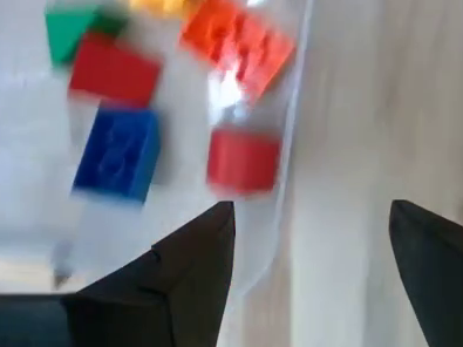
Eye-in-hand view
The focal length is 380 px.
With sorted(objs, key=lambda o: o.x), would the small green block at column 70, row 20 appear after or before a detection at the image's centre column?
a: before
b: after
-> a
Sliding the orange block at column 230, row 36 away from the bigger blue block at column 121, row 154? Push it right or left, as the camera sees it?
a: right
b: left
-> a
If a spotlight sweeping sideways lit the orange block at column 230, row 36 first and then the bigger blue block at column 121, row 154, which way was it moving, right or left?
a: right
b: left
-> b
